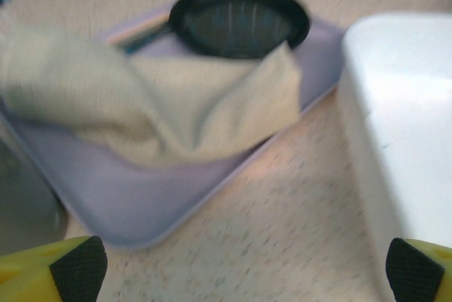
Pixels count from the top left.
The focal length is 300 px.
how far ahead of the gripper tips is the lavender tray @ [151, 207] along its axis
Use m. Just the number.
0.09

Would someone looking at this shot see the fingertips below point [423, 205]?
yes

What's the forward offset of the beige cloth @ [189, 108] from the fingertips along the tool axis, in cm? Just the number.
14

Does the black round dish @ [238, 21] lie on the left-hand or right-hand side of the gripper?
left

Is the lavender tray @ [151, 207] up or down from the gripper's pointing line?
down

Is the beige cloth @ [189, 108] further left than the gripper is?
yes

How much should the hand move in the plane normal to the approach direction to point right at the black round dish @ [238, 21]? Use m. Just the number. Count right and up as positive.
-0.01, 0.05

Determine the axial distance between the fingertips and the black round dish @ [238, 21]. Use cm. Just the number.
28

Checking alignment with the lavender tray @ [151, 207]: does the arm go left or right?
left

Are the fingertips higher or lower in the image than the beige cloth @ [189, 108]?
lower

